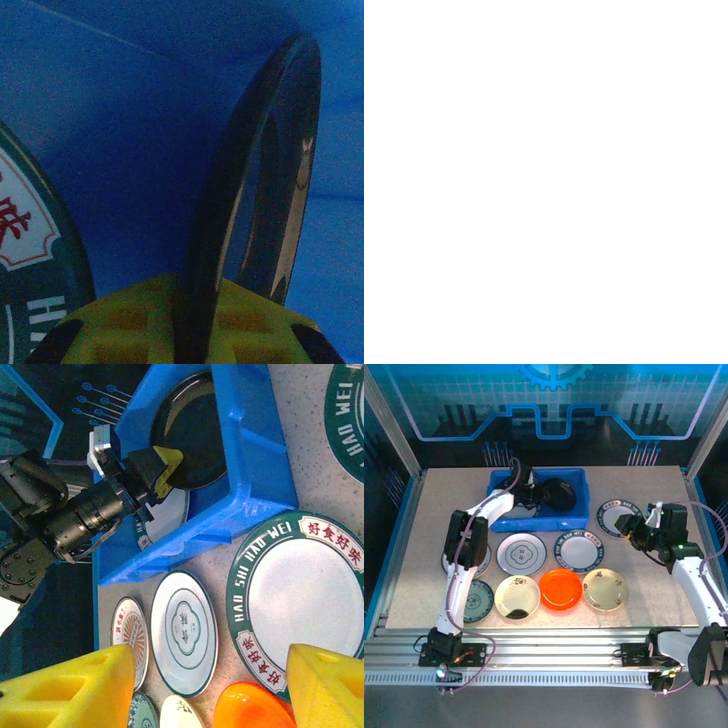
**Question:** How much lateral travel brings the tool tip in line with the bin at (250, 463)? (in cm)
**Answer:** right 3.6 centimetres

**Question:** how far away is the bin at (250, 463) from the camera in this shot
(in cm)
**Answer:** roughly 25.3 centimetres

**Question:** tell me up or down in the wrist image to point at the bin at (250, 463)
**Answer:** up

